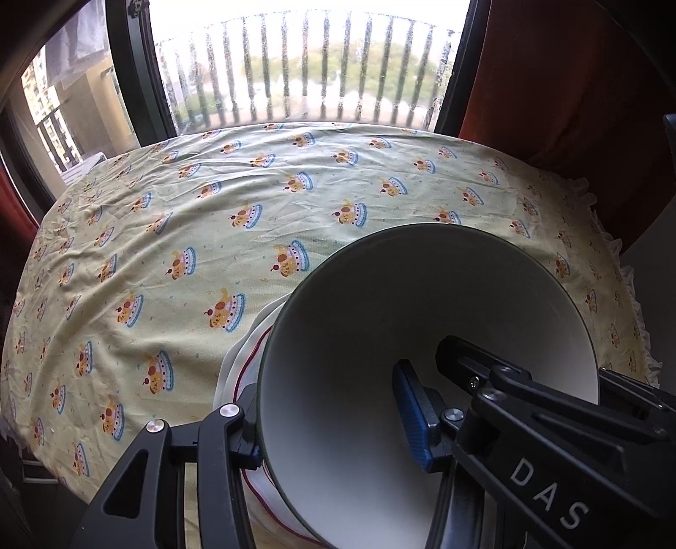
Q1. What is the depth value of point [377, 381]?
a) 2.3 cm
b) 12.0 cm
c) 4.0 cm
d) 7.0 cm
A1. b

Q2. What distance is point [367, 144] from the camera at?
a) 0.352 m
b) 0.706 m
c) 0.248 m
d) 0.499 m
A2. a

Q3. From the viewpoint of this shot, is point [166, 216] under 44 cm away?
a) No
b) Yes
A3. b

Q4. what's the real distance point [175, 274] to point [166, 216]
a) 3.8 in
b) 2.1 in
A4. a

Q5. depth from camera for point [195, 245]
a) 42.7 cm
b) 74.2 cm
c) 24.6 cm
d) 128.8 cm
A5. c

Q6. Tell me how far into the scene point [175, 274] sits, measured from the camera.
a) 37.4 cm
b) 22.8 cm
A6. b

